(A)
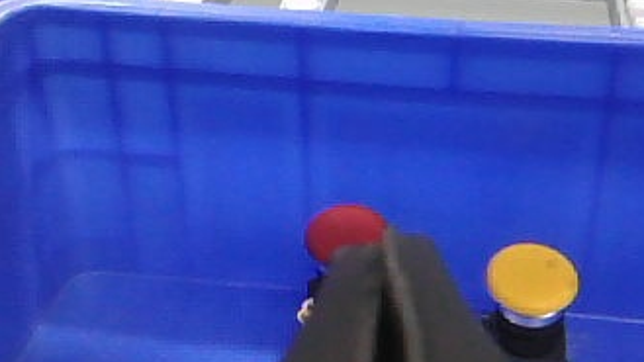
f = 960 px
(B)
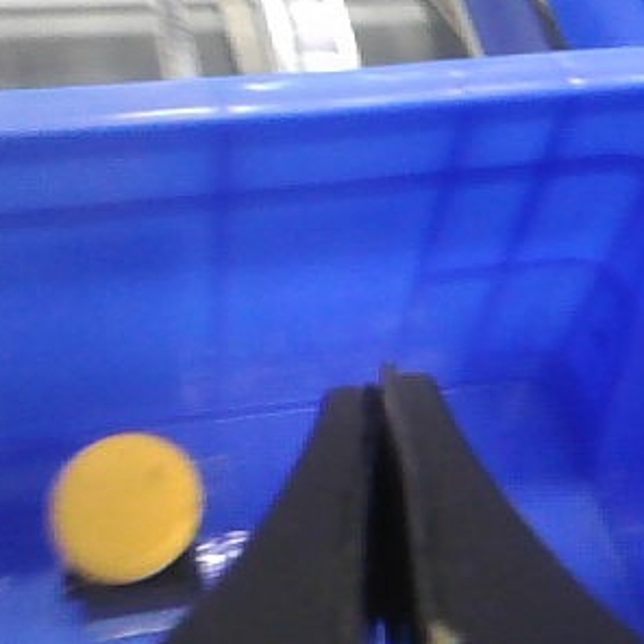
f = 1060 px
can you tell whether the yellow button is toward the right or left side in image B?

left

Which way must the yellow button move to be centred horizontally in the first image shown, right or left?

left

